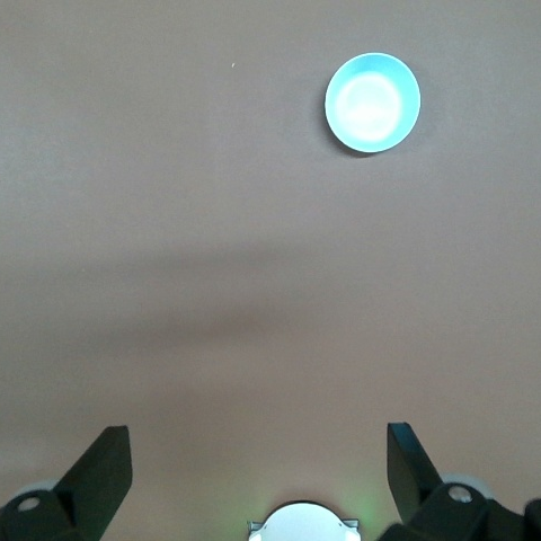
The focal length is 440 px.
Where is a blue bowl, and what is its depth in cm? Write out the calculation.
Location: (373, 92)
Edges: (337, 137), (407, 67)
Apparent size = √((407 - 337)² + (137 - 67)²) = 99 px
Real size ≈ 12.3 cm
Depth = focal length · real size / apparent size = 440 · 12.3 / 99 = 54.7 cm
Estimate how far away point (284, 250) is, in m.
0.632
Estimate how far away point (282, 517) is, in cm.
71.0
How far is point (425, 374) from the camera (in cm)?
66.2
